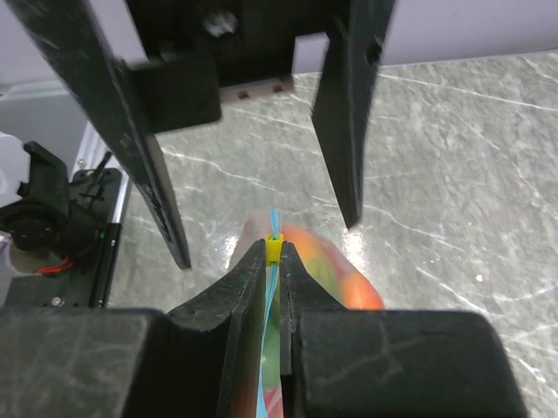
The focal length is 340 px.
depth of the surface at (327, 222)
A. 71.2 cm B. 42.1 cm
B. 42.1 cm
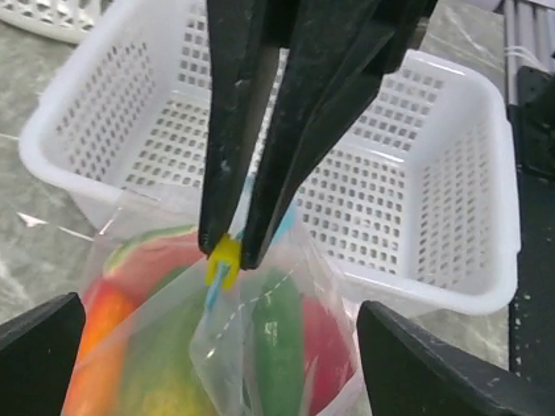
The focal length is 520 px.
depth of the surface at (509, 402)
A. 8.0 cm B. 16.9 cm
A. 8.0 cm
